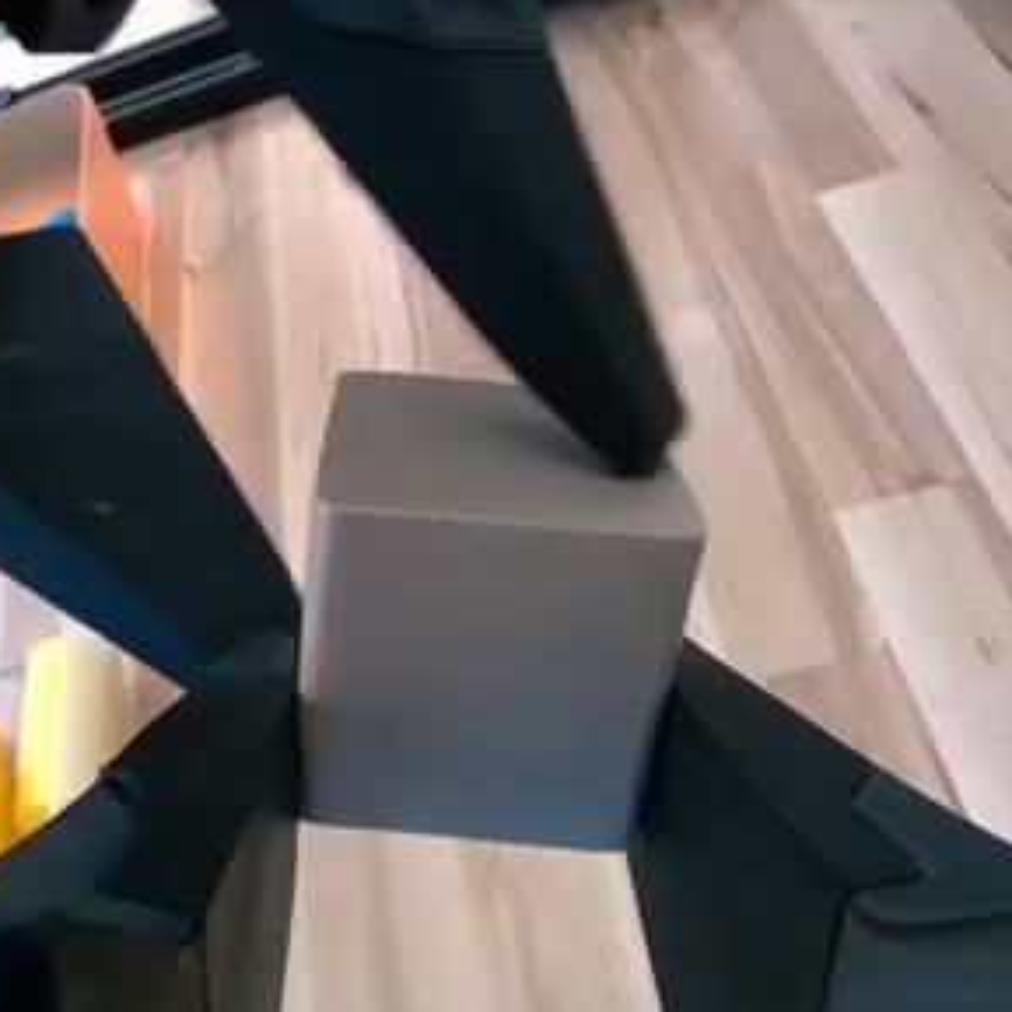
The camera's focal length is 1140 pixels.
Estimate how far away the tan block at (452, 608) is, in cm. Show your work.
Actual size ~ 3.0 cm
Edges: (301, 593), (681, 632)
Size in the image = sqrt((681 - 301)**2 + (632 - 593)**2) = 382 px
Distance from the camera = focal length * actual size / size in the image = 1140 * 3.0 / 382 = 9.0 cm
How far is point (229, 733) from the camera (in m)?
0.082
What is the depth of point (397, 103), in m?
0.104
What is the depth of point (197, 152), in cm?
60.1
